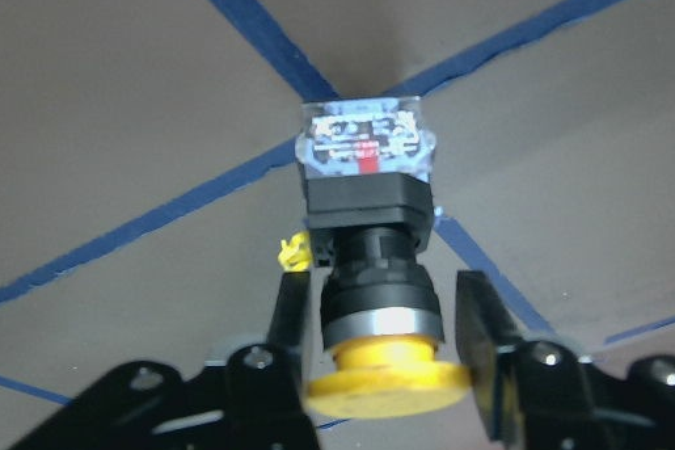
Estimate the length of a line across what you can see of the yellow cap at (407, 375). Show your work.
Real span ≈ 3.3 cm
Edge pixels: (316, 379), (468, 373)
Apparent span = √((468 − 316)² + (379 − 373)²) = 152 px
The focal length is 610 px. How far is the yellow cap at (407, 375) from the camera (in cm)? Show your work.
Depth = focal length × real span / apparent span = 610 × 3.3 / 152 = 13.2 cm
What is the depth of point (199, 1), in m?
0.155
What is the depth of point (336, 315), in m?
0.140
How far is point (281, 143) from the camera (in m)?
0.196
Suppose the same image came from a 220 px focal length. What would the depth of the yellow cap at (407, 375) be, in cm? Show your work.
Depth = focal length × real span / apparent span = 220 × 3.3 / 152 = 4.8 cm
